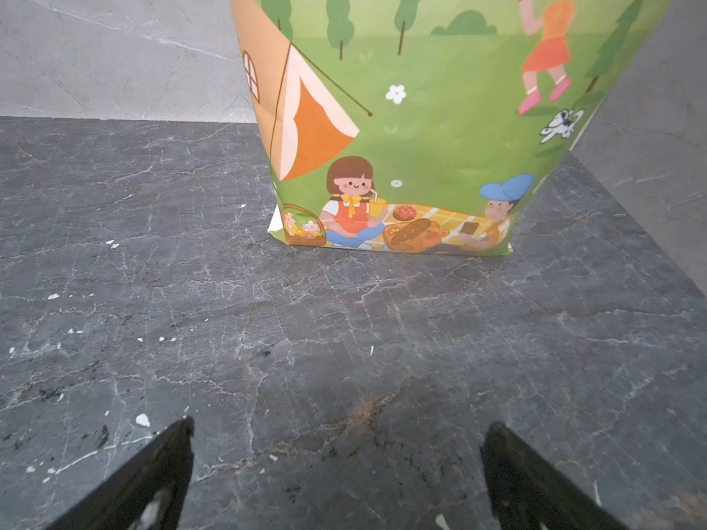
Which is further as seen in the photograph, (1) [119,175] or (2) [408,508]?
(1) [119,175]

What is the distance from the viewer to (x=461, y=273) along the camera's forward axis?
9.39 inches

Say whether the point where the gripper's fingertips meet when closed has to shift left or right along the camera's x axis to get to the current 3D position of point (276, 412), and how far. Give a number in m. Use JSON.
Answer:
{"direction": "left", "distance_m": 0.038}

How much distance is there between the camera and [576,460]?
0.16 meters

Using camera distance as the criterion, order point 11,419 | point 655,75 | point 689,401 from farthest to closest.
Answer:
point 655,75 → point 689,401 → point 11,419

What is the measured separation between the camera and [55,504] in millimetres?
132

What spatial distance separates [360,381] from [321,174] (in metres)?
0.12

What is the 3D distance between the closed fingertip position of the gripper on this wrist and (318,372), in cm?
8.8

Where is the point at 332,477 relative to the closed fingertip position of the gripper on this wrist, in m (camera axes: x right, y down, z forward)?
(-0.005, 0.049, 0.053)

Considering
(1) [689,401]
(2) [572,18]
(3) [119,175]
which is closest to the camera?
(2) [572,18]

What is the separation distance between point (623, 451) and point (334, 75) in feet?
0.77

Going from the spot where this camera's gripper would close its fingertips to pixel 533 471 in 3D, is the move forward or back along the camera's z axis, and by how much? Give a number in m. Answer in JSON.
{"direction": "back", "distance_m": 0.022}

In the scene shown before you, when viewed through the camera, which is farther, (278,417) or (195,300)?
(195,300)

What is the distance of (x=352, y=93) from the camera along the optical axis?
0.464 feet

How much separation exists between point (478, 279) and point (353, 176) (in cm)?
12.8

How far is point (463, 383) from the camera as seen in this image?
18.2cm

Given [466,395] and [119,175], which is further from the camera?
[119,175]

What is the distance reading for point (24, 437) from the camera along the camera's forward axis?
0.482 ft

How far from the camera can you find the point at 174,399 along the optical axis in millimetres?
164

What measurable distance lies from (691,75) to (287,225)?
405 millimetres

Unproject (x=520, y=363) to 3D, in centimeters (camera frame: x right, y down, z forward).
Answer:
(10.5, 5.8, 19.3)

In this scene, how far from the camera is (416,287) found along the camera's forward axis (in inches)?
8.94

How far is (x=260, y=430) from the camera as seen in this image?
0.519 ft

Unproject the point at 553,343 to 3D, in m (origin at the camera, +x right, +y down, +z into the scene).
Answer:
(0.132, 0.049, 0.204)

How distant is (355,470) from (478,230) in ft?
0.51

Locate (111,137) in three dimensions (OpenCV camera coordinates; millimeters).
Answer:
(-289, -143, 340)

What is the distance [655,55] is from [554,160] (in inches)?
11.51
